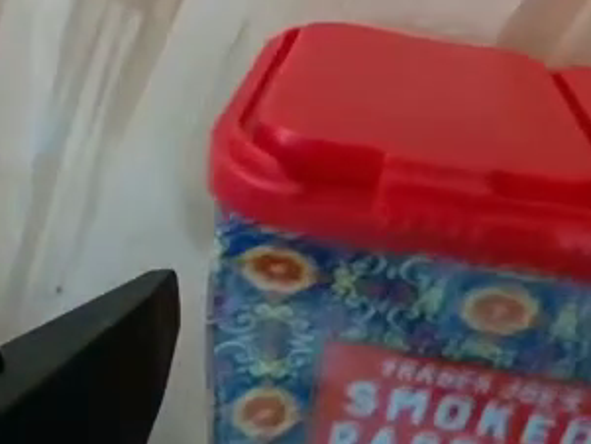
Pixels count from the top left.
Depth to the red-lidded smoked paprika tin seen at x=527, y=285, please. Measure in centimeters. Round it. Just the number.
6
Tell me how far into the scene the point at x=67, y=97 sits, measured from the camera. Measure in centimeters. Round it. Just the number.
11
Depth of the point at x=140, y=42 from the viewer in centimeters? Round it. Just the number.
10
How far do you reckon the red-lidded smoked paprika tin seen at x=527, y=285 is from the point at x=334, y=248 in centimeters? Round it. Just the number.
2
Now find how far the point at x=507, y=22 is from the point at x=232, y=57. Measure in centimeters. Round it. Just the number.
4
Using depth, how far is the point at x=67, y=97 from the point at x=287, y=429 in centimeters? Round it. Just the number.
7
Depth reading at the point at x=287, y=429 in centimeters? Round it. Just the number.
7
